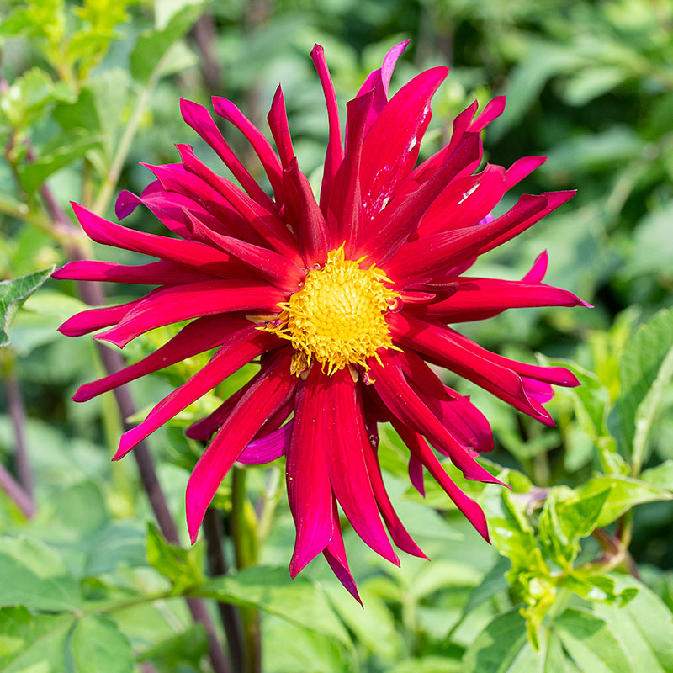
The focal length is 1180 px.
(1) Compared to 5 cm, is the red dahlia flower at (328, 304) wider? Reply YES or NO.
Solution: YES
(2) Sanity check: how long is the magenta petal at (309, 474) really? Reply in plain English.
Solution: Approximately 4.6 cm.
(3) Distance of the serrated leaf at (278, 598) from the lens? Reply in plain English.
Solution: 29.2 cm from the camera.
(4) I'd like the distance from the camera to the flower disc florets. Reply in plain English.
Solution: Close to 26.2 cm.
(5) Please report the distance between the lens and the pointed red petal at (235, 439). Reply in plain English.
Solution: I'd say 25.3 cm.
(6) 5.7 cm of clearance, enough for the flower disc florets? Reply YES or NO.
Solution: YES
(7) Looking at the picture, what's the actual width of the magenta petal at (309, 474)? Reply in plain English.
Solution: I'd estimate 0.9 cm.
